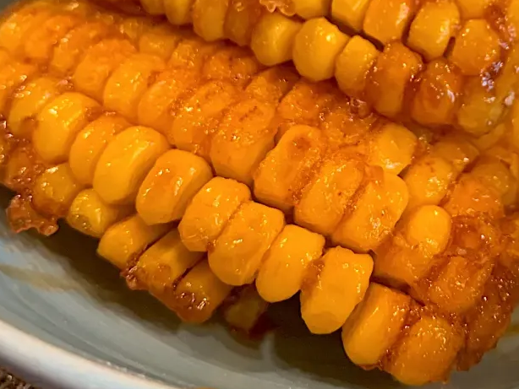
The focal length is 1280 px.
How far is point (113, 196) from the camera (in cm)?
17.5
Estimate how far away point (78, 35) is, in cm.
19.0
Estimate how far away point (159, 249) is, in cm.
17.4
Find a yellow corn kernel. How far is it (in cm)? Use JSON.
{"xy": [334, 289], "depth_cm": 16.4}
